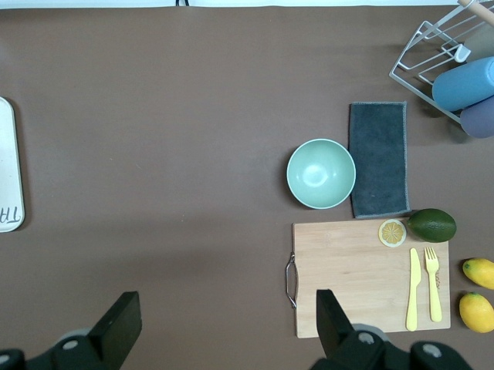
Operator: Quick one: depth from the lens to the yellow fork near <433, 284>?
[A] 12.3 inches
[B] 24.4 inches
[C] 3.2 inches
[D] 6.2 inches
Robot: B
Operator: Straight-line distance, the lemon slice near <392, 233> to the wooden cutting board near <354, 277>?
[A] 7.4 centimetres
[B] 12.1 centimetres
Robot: B
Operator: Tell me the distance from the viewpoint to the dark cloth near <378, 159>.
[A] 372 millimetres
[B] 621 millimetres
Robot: B
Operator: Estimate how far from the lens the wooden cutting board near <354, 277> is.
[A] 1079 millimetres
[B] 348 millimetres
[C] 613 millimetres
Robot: C
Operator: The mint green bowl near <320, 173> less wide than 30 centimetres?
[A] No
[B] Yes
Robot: B
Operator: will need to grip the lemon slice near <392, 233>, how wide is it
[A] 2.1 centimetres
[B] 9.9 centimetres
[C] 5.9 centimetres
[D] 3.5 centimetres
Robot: C
